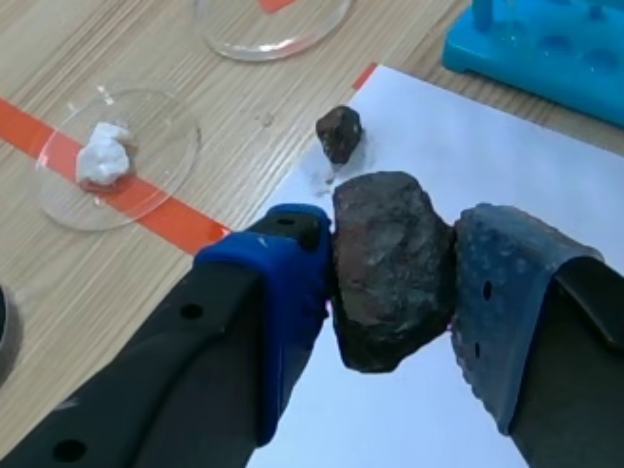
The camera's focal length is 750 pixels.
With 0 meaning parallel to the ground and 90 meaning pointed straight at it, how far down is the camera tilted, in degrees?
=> 56 deg
